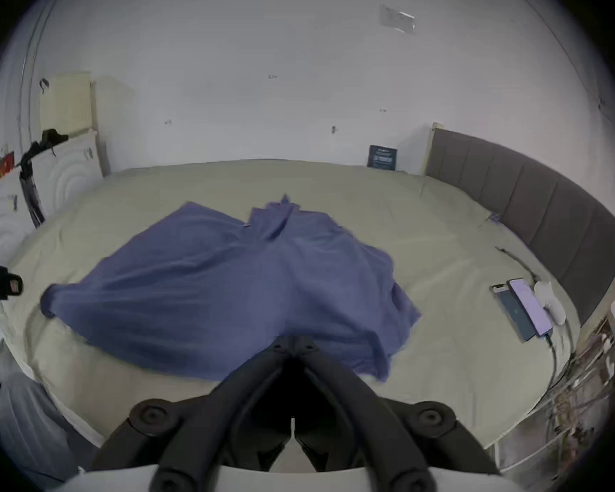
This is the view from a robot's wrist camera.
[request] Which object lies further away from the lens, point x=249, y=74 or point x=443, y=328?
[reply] point x=249, y=74
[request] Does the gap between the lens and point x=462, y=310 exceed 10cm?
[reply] yes
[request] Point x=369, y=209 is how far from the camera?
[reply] 50.9cm
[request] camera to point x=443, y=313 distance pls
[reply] 25.5cm
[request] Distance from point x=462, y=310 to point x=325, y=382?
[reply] 32.0cm
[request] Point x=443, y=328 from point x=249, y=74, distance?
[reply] 125.3cm
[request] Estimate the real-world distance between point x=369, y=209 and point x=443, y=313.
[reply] 32.6cm
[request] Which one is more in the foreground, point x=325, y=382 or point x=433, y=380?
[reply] point x=325, y=382
